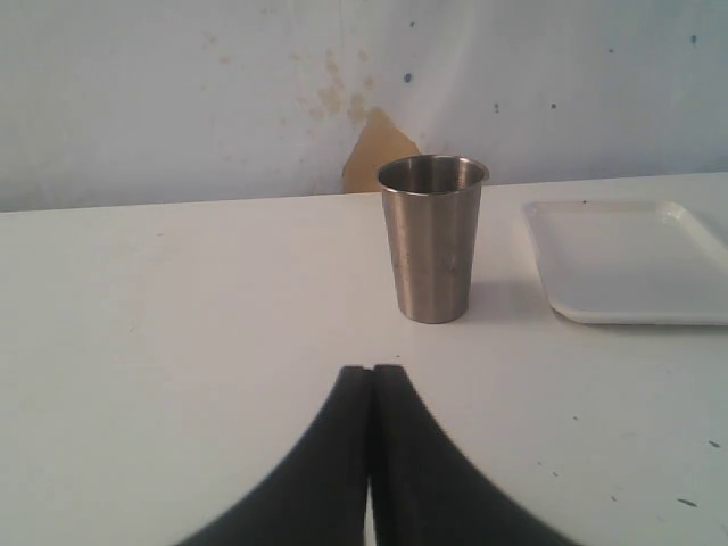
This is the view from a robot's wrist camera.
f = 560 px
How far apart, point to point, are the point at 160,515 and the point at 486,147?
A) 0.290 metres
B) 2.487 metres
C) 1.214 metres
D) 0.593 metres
D
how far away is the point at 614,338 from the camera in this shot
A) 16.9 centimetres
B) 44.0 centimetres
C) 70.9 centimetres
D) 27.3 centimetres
B
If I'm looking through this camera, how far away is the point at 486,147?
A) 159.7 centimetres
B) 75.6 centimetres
B
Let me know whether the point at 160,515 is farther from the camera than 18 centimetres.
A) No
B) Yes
B
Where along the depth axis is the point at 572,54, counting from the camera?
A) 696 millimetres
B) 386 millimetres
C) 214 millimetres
A
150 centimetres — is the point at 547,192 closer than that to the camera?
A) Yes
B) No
A
